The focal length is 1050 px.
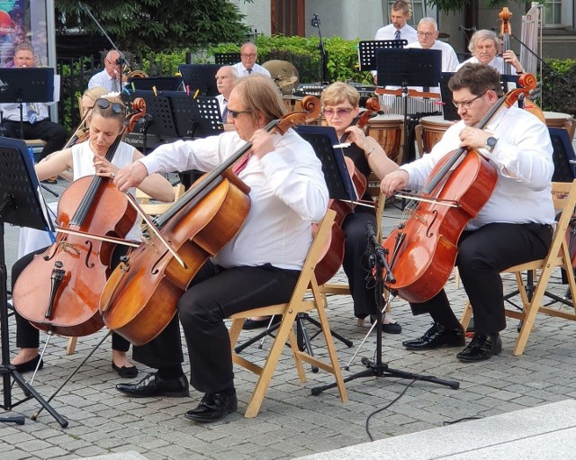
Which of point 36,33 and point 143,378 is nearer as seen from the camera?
point 143,378

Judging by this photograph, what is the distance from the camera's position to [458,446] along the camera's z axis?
12.5 feet

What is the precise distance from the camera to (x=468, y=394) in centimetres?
484

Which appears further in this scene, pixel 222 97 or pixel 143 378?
pixel 222 97

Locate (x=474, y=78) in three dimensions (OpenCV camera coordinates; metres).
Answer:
(0.94, -0.76, 5.25)

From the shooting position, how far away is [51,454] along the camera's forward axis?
4.12 metres

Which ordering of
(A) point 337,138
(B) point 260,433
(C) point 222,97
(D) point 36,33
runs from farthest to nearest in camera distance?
(D) point 36,33, (C) point 222,97, (A) point 337,138, (B) point 260,433

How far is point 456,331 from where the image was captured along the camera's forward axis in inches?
221

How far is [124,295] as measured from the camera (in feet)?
14.2

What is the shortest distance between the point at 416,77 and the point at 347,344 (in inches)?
190

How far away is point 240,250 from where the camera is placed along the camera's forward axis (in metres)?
4.51

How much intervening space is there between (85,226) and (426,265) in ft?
5.22

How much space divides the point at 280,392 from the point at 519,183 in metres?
1.60

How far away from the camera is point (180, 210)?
14.2ft

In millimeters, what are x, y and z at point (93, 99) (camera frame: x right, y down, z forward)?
(-1120, -750, 6031)

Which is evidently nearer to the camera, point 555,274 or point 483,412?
point 483,412

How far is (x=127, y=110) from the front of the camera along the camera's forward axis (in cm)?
538

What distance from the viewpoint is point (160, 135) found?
8742 millimetres

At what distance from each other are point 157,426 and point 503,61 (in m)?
6.77

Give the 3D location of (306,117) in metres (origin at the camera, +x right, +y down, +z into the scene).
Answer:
(0.08, -0.46, 4.33)

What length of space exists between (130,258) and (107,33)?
11.4 m

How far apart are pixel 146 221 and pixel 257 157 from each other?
545 millimetres

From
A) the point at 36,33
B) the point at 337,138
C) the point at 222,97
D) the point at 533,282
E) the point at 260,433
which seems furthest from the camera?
the point at 36,33
